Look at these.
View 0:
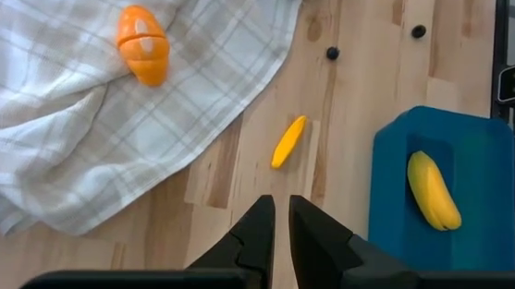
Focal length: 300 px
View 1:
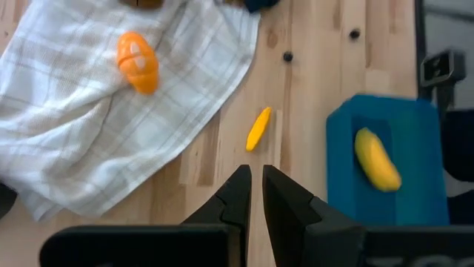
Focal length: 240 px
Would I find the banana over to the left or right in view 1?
right
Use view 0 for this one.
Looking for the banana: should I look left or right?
right
